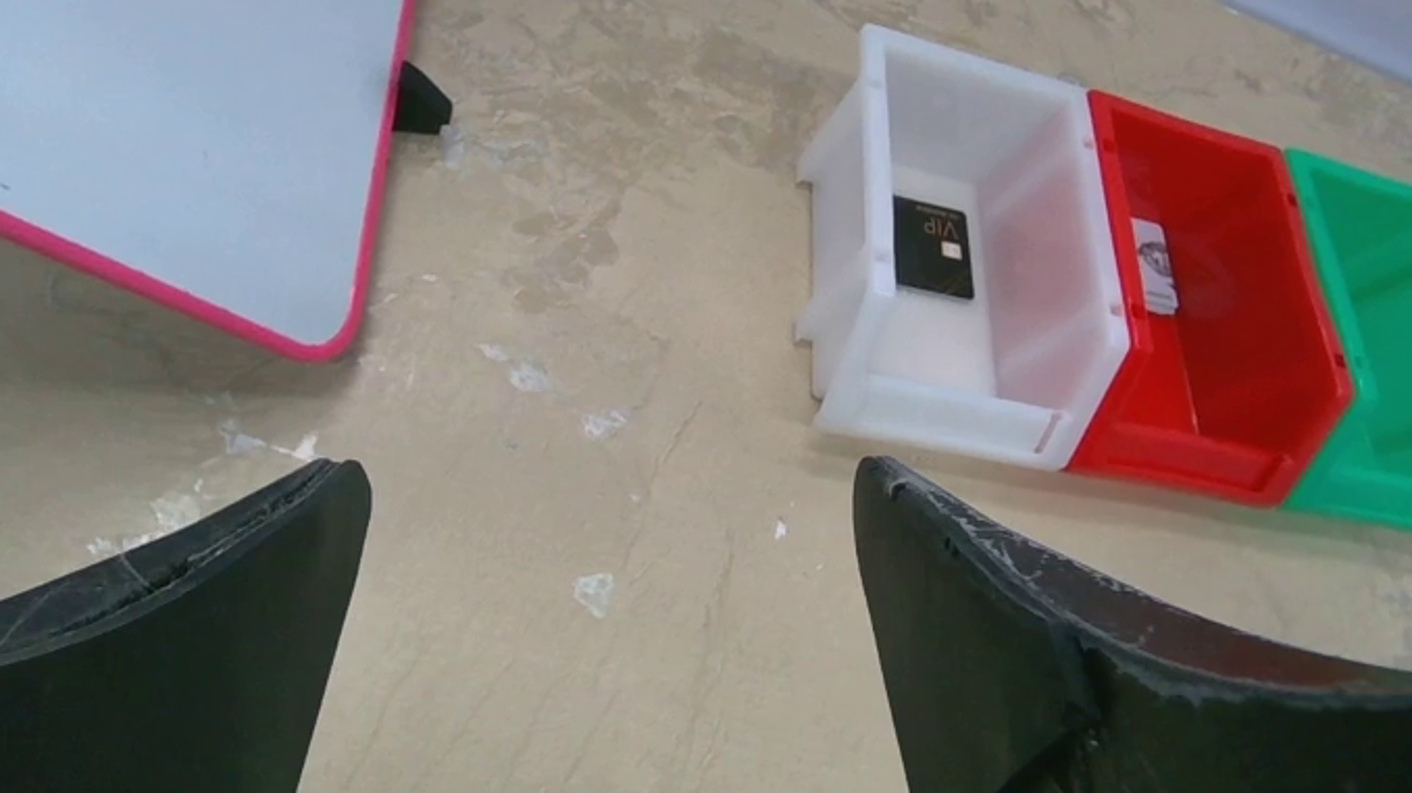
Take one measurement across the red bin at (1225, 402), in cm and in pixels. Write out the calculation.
True size ≈ 18.0 cm
Edge pixels: (1206, 491), (1226, 134)
Size in the image = √((1226 - 1206)² + (491 - 134)²) = 358 px
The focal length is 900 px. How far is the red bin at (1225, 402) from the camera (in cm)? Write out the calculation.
Depth = focal length · true size / size in the image = 900 · 18.0 / 358 = 45.3 cm
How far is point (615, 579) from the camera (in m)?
0.351
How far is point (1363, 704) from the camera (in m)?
0.044
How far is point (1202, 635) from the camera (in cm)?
7.7
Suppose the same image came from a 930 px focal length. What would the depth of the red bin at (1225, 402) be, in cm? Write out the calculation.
Depth = focal length · true size / size in the image = 930 · 18.0 / 358 = 46.8 cm
